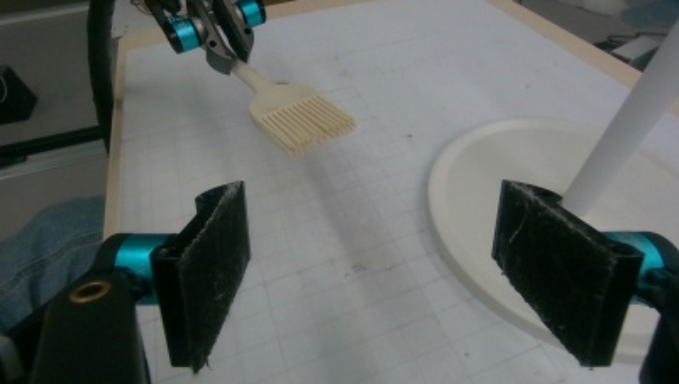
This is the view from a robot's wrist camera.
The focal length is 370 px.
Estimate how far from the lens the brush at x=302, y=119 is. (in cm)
15.1
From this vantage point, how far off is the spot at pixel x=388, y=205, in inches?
11.3
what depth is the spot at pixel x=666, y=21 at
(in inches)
73.3
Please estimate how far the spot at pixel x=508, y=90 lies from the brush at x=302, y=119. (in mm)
313
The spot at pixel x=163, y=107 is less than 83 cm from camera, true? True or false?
True.
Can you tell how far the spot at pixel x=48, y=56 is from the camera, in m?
1.785
